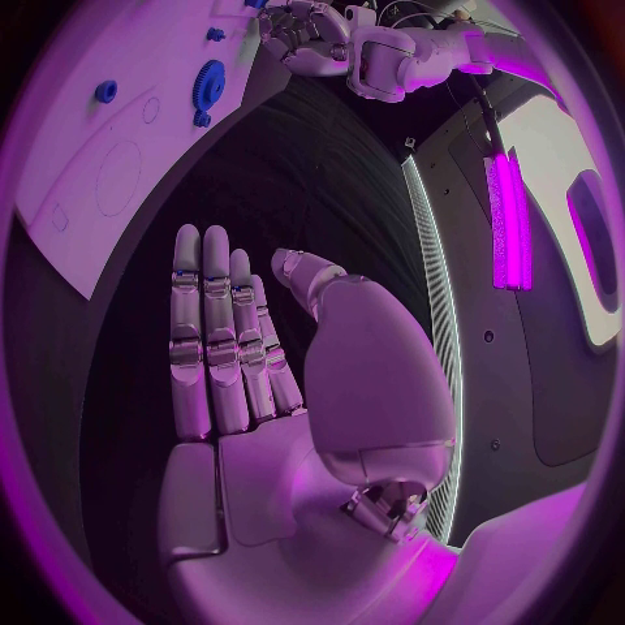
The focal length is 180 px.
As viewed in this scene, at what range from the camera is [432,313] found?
159.2 cm

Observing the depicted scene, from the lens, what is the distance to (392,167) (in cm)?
205.4

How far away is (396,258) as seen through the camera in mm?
1358

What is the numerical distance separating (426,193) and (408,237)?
3.029ft

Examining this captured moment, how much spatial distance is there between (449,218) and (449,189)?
344 mm

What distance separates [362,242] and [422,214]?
165.3 centimetres

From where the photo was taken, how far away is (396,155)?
2.345m

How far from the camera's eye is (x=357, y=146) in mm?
1456

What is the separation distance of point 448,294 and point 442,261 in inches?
13.84

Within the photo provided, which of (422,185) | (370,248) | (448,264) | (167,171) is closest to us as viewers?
(167,171)

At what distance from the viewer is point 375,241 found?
119.3 centimetres

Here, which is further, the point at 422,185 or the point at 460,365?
the point at 422,185

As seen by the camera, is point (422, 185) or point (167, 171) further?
point (422, 185)

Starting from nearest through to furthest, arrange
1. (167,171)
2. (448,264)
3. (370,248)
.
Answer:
(167,171)
(370,248)
(448,264)

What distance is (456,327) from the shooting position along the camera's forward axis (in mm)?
1319

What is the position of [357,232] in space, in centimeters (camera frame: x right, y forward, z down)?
(32.4, 107.2, -41.6)

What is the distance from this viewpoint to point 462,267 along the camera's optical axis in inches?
51.95

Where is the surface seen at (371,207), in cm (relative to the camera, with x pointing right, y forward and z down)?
(52.2, 127.7, -68.1)

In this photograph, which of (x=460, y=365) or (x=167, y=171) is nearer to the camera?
(x=167, y=171)

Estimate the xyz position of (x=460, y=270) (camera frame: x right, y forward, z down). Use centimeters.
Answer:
(154.3, 134.9, -33.6)

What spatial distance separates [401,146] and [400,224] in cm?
173.9

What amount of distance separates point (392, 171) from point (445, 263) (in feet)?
4.182

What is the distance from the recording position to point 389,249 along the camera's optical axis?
1.316m
